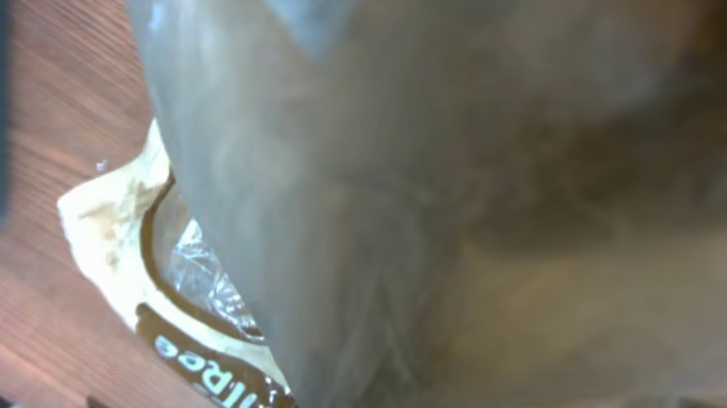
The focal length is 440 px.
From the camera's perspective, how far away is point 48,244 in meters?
0.307

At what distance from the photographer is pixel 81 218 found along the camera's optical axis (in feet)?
0.946

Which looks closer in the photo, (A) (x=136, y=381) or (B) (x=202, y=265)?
(B) (x=202, y=265)

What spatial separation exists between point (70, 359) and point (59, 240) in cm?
11.1

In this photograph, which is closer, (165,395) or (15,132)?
(15,132)

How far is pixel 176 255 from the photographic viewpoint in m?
0.276

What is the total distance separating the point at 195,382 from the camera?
12.47 inches

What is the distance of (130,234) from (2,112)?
101mm

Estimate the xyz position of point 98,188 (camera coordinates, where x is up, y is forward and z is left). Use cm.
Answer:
(0.9, 27.6, 16.1)

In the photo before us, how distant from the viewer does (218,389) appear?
31.3 centimetres

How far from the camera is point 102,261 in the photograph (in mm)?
296

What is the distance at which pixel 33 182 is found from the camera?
0.953 feet

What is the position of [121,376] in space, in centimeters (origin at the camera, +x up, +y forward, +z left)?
(-13.1, 33.8, 18.3)

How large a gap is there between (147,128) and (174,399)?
8.08 inches

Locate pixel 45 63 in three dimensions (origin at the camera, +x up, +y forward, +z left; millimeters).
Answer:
(78, 254, 176)

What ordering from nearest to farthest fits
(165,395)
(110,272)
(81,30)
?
(81,30), (110,272), (165,395)

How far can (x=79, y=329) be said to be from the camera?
1.089 feet

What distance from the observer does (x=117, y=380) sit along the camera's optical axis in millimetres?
341

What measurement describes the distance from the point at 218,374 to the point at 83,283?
113 millimetres

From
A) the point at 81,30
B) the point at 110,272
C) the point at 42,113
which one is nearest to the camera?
the point at 81,30

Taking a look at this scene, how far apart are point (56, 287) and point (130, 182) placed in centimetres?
12.2

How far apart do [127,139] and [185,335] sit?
0.134m
